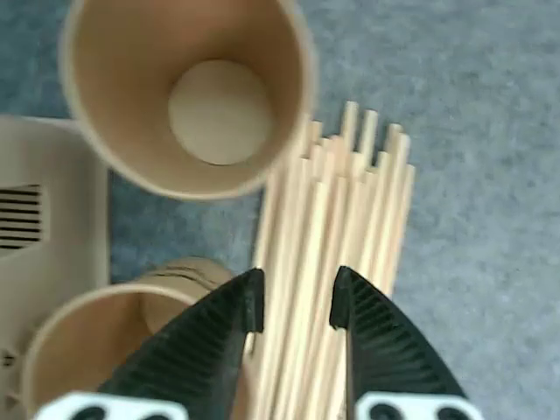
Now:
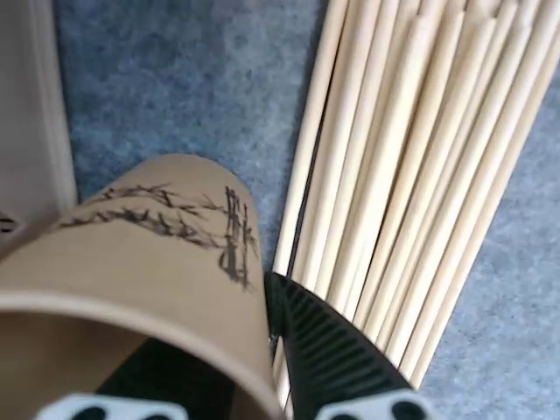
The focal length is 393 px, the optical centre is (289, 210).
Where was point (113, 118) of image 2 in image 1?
[138, 241]
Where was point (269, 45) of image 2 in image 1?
[233, 197]
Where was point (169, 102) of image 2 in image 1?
[173, 231]
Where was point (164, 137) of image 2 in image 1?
[168, 252]
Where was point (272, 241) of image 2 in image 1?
hidden
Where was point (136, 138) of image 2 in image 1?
[151, 253]
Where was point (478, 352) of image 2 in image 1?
hidden
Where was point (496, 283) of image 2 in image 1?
hidden
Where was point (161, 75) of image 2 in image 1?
[169, 215]
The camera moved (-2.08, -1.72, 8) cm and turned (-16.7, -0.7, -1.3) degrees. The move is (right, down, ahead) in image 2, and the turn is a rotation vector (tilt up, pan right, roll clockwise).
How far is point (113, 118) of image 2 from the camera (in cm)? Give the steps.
In image 1: (138, 241)
Lens distortion: small
With the camera's turn undone = (138, 241) rotated by (16.7, 0.7, 1.3) degrees = (141, 122)
Parallax in x = 141 − 113 = 28 px
Pixels from centre = 141 − 289 = -148 px
Depth = (focal length × move right − pixels from centre × move ahead) / parallax = (393 × (-2.08) − (-148) × 8) / 28 = (-817.44 − (-1184)) / 28 = 366.56 / 28 = 13.1 cm
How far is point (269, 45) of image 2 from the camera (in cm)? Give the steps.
In image 1: (233, 197)
Lens distortion: small
With the camera's turn undone = (233, 197) rotated by (16.7, 0.7, 1.3) degrees = (237, 77)
Parallax in x = 237 − 269 = -32 px
Pixels from centre = 237 − 289 = -52 px
Depth = (focal length × move right − pixels from centre × move ahead) / parallax = (393 × (-2.08) − (-52) × 8) / (-32) = (-817.44 − (-416)) / (-32) = -401.44 / (-32) = 12.5 cm
